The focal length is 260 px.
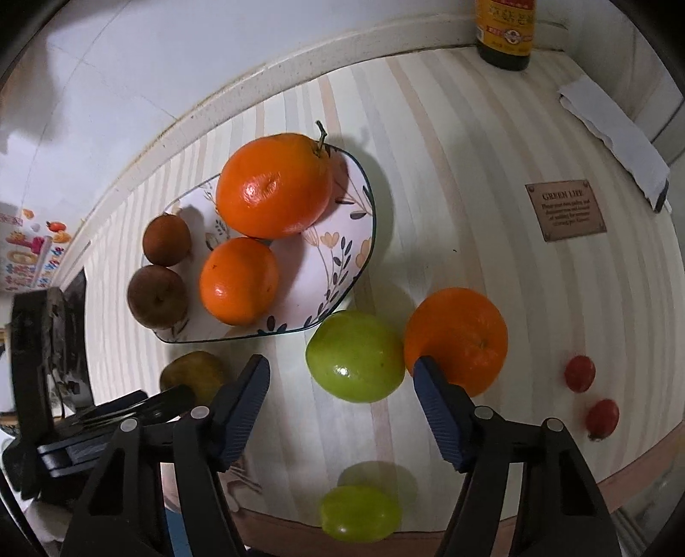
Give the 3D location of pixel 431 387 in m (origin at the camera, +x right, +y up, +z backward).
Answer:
(0.033, -0.035, -0.088)

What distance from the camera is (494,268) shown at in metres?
0.158

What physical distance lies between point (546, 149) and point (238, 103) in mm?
334

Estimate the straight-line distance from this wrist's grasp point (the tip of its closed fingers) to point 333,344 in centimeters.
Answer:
1.7

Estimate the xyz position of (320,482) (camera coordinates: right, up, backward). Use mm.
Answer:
(-16, -159, -179)

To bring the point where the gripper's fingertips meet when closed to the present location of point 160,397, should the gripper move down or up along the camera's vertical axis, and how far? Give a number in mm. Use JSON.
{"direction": "down", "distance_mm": 32}

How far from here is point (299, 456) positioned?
0.617 ft

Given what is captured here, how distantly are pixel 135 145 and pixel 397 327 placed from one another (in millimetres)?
427

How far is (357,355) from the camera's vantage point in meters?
0.137

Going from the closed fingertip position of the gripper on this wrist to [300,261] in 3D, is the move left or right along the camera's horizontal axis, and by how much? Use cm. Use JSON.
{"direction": "left", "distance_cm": 3.1}

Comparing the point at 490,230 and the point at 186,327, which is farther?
the point at 186,327

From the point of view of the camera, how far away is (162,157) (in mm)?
293

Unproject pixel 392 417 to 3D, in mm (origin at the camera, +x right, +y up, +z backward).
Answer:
(37, -89, -169)

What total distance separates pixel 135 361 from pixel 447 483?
1.297ft

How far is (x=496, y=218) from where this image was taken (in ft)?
0.525

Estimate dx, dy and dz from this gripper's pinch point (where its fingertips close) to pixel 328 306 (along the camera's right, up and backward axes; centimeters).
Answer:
(-0.9, 2.7, -4.2)

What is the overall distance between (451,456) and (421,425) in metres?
0.110

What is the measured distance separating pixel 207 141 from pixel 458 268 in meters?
0.332

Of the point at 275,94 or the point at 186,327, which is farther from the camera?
the point at 275,94

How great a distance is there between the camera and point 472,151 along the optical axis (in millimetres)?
169

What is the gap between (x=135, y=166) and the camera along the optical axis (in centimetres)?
28.8

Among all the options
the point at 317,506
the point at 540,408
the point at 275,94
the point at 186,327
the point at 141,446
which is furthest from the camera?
the point at 275,94

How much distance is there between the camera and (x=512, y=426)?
0.202 feet

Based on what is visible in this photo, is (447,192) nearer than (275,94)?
Yes

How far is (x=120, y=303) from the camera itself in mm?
310

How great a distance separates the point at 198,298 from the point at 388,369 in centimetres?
19.2

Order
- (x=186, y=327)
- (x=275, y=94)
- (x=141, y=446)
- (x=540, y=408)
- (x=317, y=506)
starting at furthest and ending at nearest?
1. (x=275, y=94)
2. (x=186, y=327)
3. (x=317, y=506)
4. (x=540, y=408)
5. (x=141, y=446)
